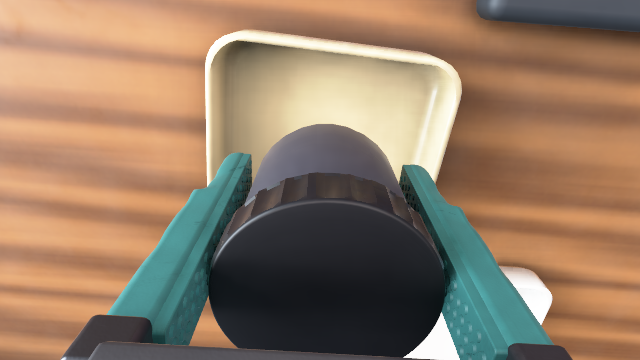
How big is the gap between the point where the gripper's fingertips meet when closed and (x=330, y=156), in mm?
51

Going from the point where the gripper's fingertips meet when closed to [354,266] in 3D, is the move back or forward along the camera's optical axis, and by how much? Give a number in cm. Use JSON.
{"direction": "back", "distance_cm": 7.2}

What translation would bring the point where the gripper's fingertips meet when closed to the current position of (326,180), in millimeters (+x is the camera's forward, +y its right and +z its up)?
(-70, -1, -3)

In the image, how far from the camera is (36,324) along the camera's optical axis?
322mm

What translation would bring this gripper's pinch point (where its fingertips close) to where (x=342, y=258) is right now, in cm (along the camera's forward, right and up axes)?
(-7.3, 0.3, -2.3)

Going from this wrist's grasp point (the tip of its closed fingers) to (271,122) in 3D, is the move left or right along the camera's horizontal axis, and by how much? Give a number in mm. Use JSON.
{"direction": "left", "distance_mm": 35}

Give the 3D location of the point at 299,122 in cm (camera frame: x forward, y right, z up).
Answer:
(23.2, -1.3, 3.8)

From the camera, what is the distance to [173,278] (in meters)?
0.087

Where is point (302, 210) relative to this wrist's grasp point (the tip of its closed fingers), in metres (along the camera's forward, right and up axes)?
(-0.080, -0.007, -0.010)

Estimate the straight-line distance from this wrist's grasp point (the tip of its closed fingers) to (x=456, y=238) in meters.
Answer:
0.073

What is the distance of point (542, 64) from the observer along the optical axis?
0.722ft

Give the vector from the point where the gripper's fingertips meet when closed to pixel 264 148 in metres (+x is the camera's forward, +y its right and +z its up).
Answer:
(0.072, -0.040, 0.019)

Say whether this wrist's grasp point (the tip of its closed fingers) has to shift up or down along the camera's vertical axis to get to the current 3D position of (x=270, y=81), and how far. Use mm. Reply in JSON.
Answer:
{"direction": "up", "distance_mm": 59}

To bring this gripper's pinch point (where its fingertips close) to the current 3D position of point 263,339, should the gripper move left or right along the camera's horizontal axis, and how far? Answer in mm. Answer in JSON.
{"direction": "left", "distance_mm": 20}

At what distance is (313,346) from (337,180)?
2.09 inches

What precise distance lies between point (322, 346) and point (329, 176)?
53 mm

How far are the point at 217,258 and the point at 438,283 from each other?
0.200 feet

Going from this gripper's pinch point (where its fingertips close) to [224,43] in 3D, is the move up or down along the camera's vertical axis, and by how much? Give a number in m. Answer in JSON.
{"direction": "up", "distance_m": 0.068}

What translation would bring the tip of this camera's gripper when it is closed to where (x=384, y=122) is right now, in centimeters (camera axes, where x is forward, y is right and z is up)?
(6.4, 3.9, 3.5)

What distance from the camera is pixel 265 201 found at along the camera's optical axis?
0.317 feet
